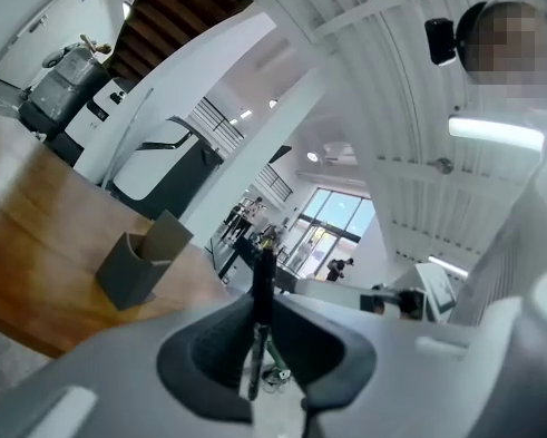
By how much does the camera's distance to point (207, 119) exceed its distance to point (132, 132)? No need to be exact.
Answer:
~4.6 metres.
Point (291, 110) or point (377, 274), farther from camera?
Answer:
Point (377, 274).
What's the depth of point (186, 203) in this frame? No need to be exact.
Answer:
~1.3 metres.
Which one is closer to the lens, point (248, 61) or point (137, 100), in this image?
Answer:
Point (137, 100).
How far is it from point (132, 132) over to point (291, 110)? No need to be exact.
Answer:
~1.3 metres.
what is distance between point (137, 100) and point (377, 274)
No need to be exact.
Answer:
~6.2 metres.
